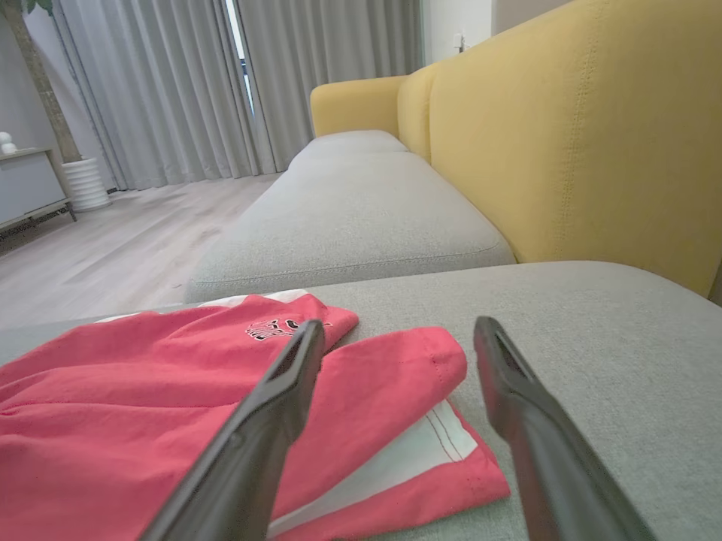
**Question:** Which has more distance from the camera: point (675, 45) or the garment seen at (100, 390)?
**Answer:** point (675, 45)

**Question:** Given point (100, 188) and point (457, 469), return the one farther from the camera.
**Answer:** point (100, 188)

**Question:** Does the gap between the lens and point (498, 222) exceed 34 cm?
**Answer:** yes

